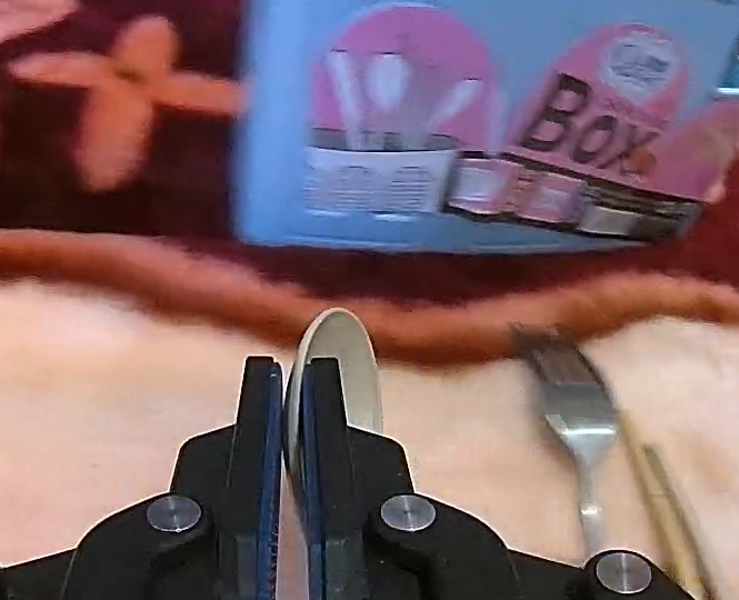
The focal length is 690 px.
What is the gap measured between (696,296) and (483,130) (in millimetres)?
113

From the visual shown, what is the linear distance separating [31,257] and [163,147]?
6.9cm

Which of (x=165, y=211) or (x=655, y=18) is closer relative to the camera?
(x=655, y=18)

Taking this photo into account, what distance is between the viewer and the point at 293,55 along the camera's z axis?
16.7 centimetres

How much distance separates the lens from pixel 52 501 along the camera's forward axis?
0.463 feet

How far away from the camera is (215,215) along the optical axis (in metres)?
0.219

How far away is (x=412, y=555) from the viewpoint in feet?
0.247

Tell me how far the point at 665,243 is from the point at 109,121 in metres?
0.220

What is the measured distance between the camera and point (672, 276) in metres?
0.243

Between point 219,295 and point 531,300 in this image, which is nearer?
point 219,295

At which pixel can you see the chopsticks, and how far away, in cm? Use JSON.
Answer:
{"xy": [672, 507], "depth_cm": 17.6}

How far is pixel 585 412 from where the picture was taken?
0.601ft

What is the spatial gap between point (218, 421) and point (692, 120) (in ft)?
0.585

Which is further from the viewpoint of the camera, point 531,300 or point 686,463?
point 531,300

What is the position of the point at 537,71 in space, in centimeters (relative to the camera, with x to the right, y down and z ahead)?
(4.7, -6.2, 17.9)

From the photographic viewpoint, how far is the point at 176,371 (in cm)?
17.2

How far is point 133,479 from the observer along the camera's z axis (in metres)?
0.151

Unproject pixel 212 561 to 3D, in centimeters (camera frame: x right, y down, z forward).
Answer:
(-1.7, 3.1, 7.5)
